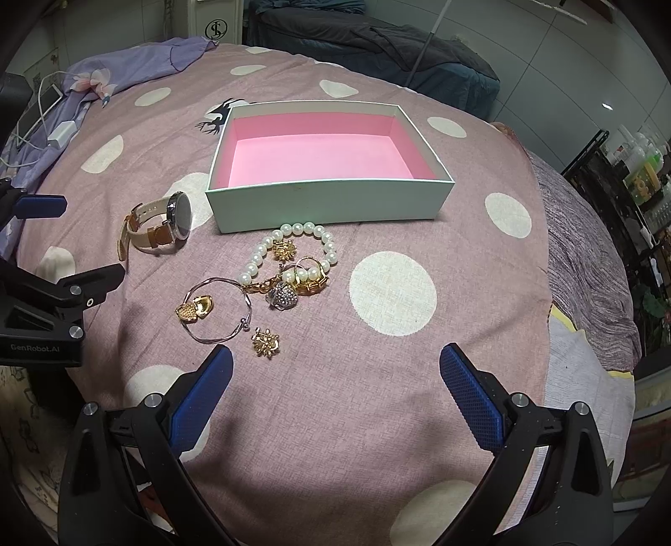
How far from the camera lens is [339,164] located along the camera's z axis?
26.1cm

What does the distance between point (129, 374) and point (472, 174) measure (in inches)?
16.15

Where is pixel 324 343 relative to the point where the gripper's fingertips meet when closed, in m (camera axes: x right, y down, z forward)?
(-0.007, 0.011, 0.037)

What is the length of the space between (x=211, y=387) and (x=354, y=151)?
0.273 metres

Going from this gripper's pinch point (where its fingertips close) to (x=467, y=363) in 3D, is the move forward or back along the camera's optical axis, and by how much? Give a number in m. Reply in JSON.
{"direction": "back", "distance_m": 0.041}

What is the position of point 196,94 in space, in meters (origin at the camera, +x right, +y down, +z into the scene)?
(-0.230, -0.294, 0.309)

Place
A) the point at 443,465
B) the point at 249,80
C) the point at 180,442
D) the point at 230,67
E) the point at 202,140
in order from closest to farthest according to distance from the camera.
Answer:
the point at 180,442, the point at 443,465, the point at 202,140, the point at 249,80, the point at 230,67

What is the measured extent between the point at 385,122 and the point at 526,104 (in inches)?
46.87

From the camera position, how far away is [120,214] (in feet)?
0.616

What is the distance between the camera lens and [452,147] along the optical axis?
1.017ft

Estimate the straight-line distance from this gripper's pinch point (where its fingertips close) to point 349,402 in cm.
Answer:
5.0

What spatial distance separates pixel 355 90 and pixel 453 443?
500 millimetres

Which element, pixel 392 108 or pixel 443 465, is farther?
pixel 392 108

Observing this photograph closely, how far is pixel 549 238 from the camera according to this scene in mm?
250

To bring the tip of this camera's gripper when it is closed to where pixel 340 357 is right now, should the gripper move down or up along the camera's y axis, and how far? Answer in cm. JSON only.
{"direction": "down", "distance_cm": 2.0}

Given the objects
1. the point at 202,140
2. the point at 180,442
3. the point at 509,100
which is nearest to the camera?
the point at 180,442

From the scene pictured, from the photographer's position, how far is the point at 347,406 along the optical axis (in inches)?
5.74

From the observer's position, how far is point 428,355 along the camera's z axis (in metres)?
0.167

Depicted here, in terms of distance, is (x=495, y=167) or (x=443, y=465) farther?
(x=495, y=167)

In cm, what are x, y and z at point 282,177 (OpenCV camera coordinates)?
(-5.2, -9.4, 24.3)

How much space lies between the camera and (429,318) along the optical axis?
182 millimetres

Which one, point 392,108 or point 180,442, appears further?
point 392,108

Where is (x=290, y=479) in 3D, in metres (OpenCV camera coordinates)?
(-0.026, 0.125, 0.117)

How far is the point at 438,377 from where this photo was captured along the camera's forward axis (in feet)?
0.522

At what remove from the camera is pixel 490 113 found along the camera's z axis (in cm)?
99.0

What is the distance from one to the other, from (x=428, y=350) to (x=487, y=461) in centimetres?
10.4

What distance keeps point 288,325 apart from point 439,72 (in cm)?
92.2
